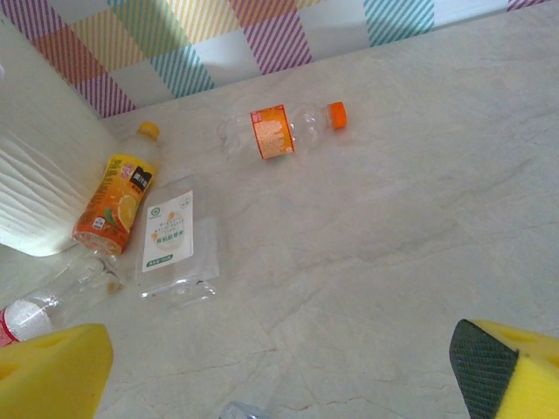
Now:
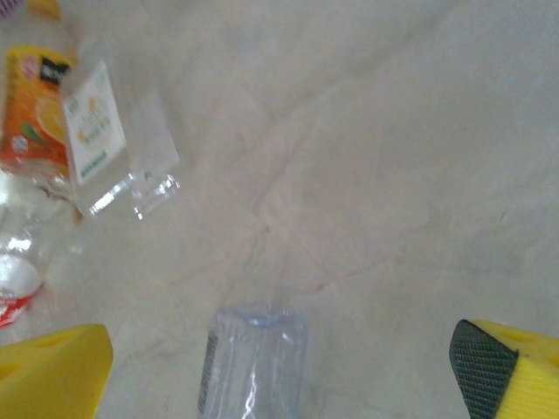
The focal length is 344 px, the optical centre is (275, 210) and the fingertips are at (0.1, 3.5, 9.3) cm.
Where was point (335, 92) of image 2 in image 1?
[347, 266]
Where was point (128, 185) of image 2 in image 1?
[180, 284]
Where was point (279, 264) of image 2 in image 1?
[277, 380]
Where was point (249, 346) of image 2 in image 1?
out of view
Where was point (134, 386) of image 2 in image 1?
out of view
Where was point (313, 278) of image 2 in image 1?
[301, 398]
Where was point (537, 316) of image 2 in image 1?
out of view
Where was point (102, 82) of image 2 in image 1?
[186, 204]
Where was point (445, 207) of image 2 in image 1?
[406, 370]
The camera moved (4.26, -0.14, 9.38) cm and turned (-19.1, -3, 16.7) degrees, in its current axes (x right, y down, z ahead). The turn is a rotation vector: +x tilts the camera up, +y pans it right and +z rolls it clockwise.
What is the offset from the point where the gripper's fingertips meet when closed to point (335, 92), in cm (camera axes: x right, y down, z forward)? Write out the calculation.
Same point in image 1: (347, 266)
Lens distortion: small
Corrected for the turn = (347, 266) rotated by (19.1, 3, -16.7) degrees = (363, 125)
Parallax in y = 125 - 92 = 33 px
Pixels from centre = 125 - 210 = -85 px
Depth = (focal length · move down - pixels from centre · move ahead) / parallax = (344 · (-0.14) - (-85) · 9.38) / 33 = (-48.16 - (-797.3)) / 33 = 749.14 / 33 = 22.7 cm
Right of the camera = (x - centre x) · depth / focal length = (335 - 275) · 22.7 / 344 = 4.0 cm
Down from the camera = (y - centre y) · depth / focal length = (92 - 210) · 22.7 / 344 = -7.8 cm
From the fingertips = (right, down, depth) - fingertips = (4.0, -7.8, 22.7) - (0.1, 3.5, 9.3) = (3.9, -11.3, 13.4) cm
Between the fingers? no
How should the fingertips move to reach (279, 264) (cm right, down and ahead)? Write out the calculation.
Same point in image 1: (277, 380)
Lens distortion: small
Corrected for the turn = (277, 380) rotated by (19.1, 3, -16.7) degrees = (323, 246)
Parallax in x = 323 - 279 = 44 px
Pixels from centre = 323 - 275 = 48 px
Depth = (focal length · move right - pixels from centre · move ahead) / parallax = (344 · 4.26 - 48 · 9.38) / 44 = (1465.44 - 450.24) / 44 = 1015.2 / 44 = 23.1 cm
Right of the camera = (x - centre x) · depth / focal length = (279 - 275) · 23.1 / 344 = 0.3 cm
Down from the camera = (y - centre y) · depth / focal length = (264 - 210) · 23.1 / 344 = 3.6 cm
From the fingertips = (right, down, depth) - fingertips = (0.3, 3.6, 23.1) - (0.1, 3.5, 9.3) = (0.2, 0.1, 13.8) cm
Between the fingers? no
